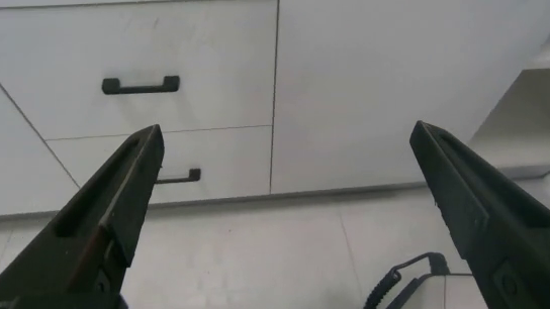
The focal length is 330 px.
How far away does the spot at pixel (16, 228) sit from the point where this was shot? That's 0.751 m.
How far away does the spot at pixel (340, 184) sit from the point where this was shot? That's 0.724 m.
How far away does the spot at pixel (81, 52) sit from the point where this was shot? That's 0.408 m.
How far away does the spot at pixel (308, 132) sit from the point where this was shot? That's 0.580 m.
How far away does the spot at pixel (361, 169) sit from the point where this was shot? That's 0.689 m.
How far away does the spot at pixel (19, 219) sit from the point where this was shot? That's 0.760 m.
